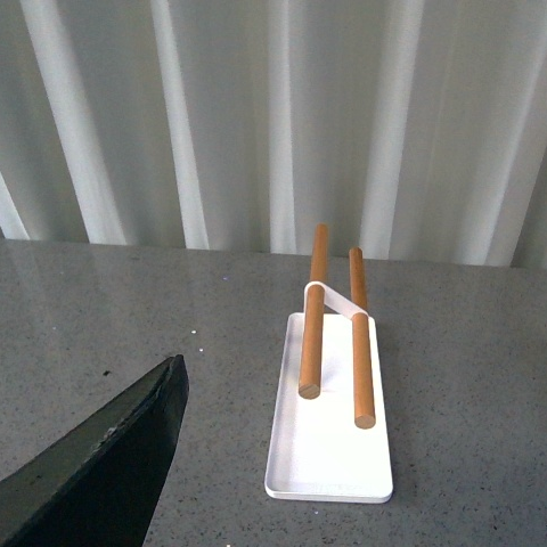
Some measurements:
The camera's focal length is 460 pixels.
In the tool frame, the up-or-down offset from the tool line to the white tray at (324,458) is 26 centimetres down.
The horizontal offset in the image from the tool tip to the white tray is 1 centimetre left.
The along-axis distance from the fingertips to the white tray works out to 19 centimetres.
